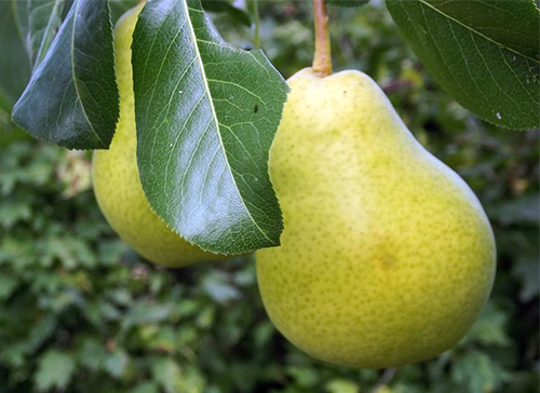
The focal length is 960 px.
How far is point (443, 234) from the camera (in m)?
0.297
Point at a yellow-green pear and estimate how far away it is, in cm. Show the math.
Position in the image: (368, 232)
Endpoints: (310, 68), (409, 362)
Span in the image = sqrt((409 - 310)**2 + (362 - 68)**2) = 310 px
Real span ~ 9.7 cm
Depth = focal length * real span / span in the image = 960 * 9.7 / 310 = 30.0 cm
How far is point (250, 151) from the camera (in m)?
0.253
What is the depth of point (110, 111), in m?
0.277
